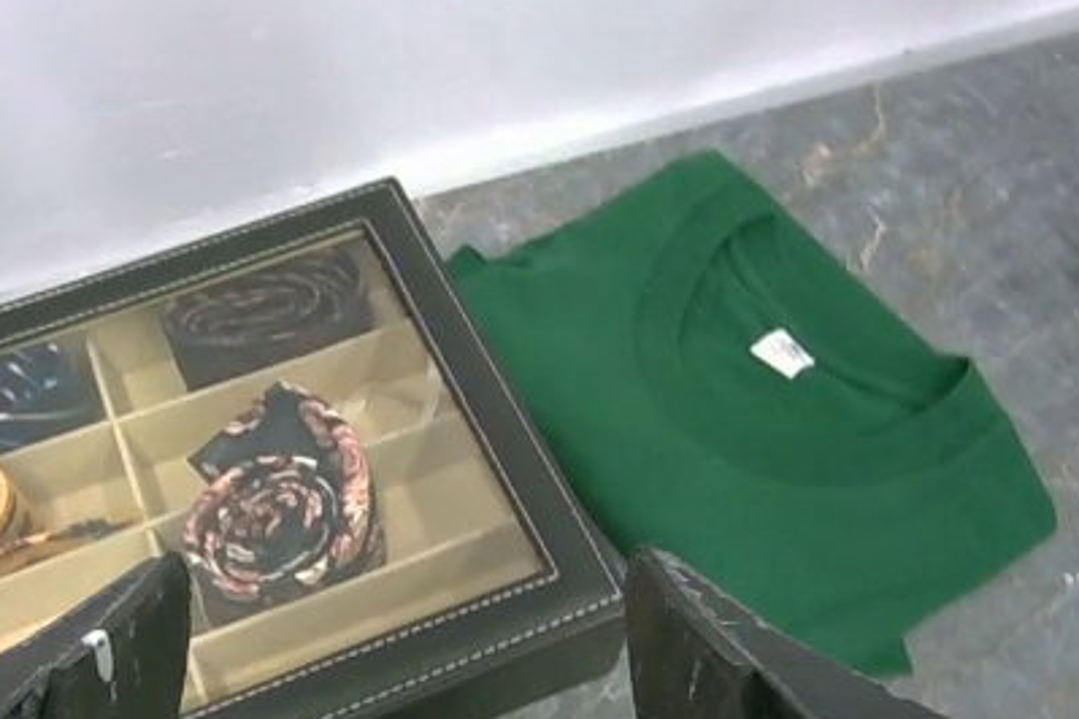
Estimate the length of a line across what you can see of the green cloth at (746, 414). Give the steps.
Real size ≈ 27.3 cm
Endpoints: (537, 240), (961, 593)
Size in pixels = √((961 − 537)² + (593 − 240)²) = 552 px
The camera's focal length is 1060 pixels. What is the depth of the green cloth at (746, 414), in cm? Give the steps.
Depth = focal length × real size / size in pixels = 1060 × 27.3 / 552 = 52.4 cm
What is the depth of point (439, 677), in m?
0.40
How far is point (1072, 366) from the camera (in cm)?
55.5
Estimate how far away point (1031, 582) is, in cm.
49.3
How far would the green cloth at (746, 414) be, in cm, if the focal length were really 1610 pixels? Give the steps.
Depth = focal length × real size / size in pixels = 1610 × 27.3 / 552 = 79.6 cm
